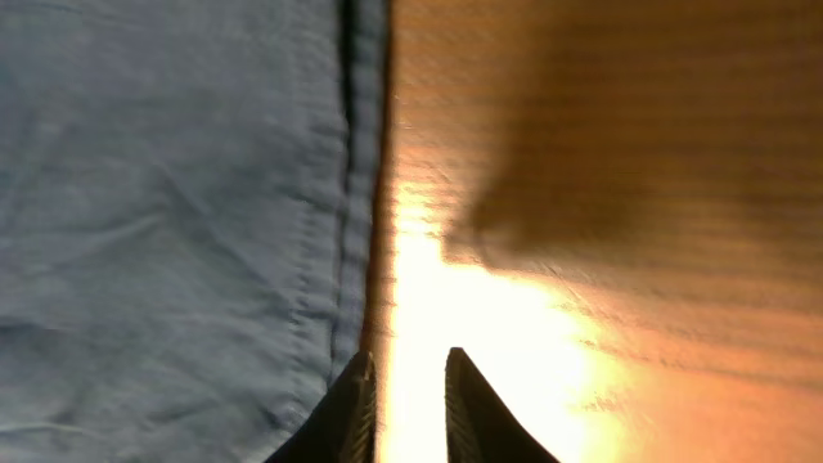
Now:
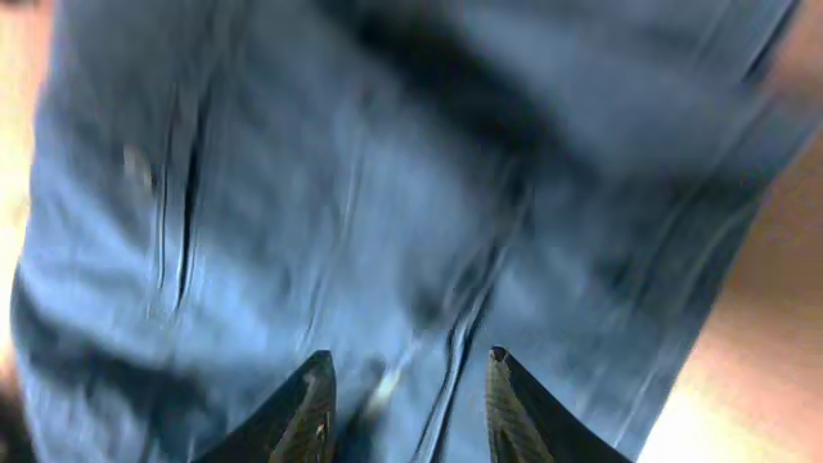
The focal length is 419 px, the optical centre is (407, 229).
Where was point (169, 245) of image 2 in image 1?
out of view
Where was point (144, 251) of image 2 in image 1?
out of view
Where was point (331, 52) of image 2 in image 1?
out of view
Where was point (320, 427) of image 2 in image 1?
on the gripper
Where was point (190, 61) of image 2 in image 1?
out of view
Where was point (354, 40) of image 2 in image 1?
out of view
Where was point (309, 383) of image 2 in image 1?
on the gripper
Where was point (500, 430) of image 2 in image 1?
on the gripper
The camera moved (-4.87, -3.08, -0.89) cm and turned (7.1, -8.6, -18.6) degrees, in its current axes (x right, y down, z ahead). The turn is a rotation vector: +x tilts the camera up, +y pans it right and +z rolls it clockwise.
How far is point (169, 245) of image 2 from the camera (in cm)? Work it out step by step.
Same point in image 1: out of view, so can't triangulate
Depth by eye ≈ 21.4 cm
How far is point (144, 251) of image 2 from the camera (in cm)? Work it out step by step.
Same point in image 1: out of view, so can't triangulate
Depth by eye ≈ 22.0 cm
